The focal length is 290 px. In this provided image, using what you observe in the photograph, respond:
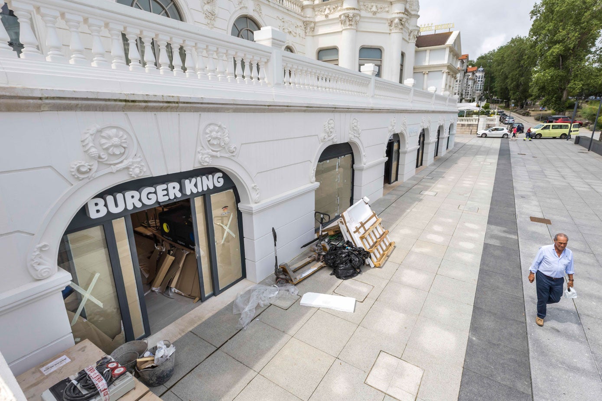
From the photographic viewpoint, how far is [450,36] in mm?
29953

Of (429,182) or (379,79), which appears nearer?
(379,79)

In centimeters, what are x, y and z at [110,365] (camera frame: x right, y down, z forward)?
(-214, 186, 329)

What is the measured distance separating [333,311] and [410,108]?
12.1 m

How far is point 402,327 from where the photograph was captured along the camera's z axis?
17.9 ft

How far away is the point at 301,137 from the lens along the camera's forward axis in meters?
7.46

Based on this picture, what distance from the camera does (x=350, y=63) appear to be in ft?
58.1

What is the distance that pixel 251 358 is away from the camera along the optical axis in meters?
4.80

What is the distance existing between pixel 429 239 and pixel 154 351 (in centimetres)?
791

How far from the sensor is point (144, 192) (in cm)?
464

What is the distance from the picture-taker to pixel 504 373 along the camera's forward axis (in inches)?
177

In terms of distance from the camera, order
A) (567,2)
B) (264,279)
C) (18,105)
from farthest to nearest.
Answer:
1. (567,2)
2. (264,279)
3. (18,105)

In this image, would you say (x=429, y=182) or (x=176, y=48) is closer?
(x=176, y=48)

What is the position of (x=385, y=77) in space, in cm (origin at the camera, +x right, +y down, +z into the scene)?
(553, -808, 1927)

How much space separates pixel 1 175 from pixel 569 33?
59924 mm

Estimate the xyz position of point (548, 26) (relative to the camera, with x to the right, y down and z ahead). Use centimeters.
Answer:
(3594, -2529, 4247)

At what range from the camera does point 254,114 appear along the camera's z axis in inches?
234

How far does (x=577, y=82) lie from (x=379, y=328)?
2198 inches

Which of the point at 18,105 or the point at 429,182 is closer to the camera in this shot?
the point at 18,105

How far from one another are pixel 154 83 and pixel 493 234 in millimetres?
10329

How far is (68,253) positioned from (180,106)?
2.64 metres

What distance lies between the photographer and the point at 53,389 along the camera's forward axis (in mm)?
3000

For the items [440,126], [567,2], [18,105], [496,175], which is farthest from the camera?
[567,2]
